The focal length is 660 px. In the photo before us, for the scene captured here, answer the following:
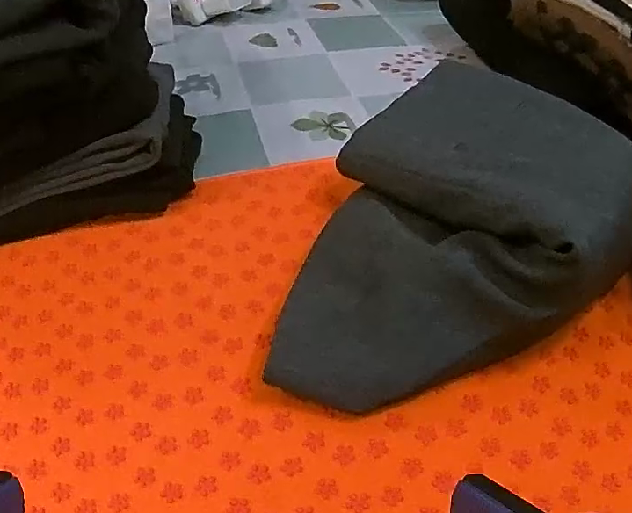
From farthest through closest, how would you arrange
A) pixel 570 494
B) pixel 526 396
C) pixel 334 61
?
pixel 334 61 > pixel 526 396 > pixel 570 494

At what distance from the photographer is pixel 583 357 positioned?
0.38m

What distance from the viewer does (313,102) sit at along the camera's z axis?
0.61m

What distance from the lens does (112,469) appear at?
32.0 cm

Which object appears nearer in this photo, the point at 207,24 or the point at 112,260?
the point at 112,260

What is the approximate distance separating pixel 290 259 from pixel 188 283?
0.07 metres

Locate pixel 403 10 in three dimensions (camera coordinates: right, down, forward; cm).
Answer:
(11.6, -31.3, 79.5)

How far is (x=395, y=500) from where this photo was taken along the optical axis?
1.024 feet

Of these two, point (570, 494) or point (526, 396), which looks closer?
point (570, 494)

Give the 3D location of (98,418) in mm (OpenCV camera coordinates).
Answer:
(-120, 89, 344)

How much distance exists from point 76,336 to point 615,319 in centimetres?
34.7

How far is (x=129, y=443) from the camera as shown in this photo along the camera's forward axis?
0.33 meters

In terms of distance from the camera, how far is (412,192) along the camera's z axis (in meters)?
0.40

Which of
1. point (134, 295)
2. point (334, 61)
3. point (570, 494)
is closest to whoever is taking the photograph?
point (570, 494)

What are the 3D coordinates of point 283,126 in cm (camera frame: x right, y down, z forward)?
(-2.7, -11.4, 57.6)

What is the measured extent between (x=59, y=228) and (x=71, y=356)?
0.423 ft

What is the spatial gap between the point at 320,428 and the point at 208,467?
63mm

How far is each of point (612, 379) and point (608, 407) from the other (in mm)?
21

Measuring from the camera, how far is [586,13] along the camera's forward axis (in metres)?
0.52

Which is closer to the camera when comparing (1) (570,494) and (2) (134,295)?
(1) (570,494)

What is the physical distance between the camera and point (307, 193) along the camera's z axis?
0.50m

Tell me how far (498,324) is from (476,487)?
231 millimetres

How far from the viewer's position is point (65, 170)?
1.450ft
